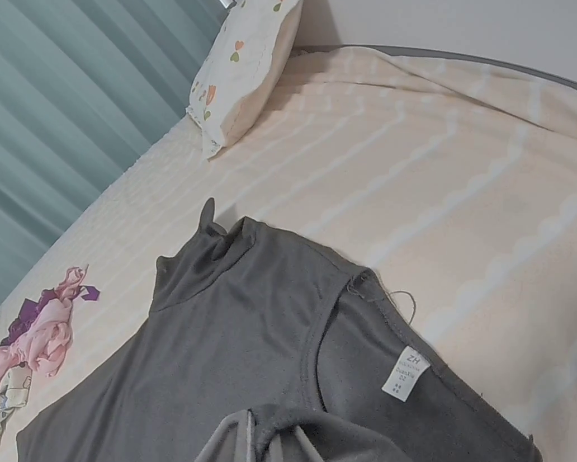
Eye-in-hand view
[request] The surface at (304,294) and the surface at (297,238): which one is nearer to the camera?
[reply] the surface at (304,294)
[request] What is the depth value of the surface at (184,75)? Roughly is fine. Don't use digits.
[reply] one hundred thirty-four centimetres
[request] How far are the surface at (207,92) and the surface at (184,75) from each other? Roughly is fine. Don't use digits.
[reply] ninety-four centimetres
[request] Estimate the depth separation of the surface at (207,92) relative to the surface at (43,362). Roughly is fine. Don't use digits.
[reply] twenty-four centimetres
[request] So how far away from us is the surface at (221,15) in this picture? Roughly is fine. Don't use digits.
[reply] one hundred twenty-six centimetres
